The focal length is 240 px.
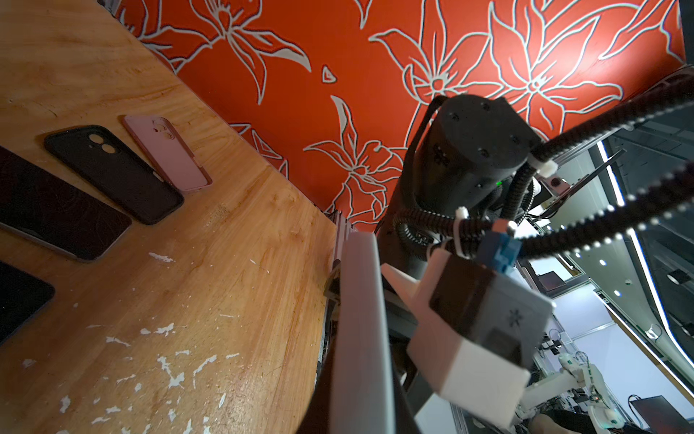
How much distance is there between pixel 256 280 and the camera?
426mm

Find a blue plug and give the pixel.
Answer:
(503,255)

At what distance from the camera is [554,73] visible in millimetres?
611

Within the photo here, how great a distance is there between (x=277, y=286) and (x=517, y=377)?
1.411 feet

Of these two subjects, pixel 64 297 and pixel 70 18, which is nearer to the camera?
pixel 64 297

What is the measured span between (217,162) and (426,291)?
0.526 meters

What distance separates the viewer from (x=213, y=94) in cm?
65.4

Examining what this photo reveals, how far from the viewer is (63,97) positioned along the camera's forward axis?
34.5 centimetres

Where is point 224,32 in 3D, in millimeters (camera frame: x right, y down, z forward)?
(-308, -397, 584)

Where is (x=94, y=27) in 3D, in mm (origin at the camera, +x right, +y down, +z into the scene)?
(-484, -316, 455)

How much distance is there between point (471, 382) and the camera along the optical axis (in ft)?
0.261

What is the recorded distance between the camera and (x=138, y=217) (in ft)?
1.090

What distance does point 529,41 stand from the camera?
577mm

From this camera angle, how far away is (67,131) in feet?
1.042

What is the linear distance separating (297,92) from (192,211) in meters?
0.400

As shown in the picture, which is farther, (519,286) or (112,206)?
(112,206)

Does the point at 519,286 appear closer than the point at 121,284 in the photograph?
Yes

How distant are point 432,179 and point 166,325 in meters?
0.342
